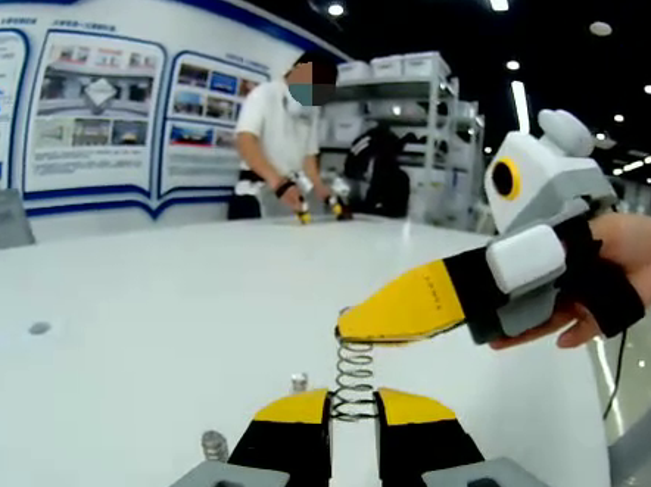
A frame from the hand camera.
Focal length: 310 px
depth reading for the spot at pixel column 181, row 236 (millimeters) = 916
camera depth of the spot at pixel column 234, row 406 (millimeters) = 245
the spot at pixel column 501, row 433/the spot at pixel column 435, row 80 farther from lens = spot at pixel column 435, row 80
closer to viewer the spot at pixel column 153, row 289 vs the spot at pixel column 122, row 411 = spot at pixel column 122, row 411
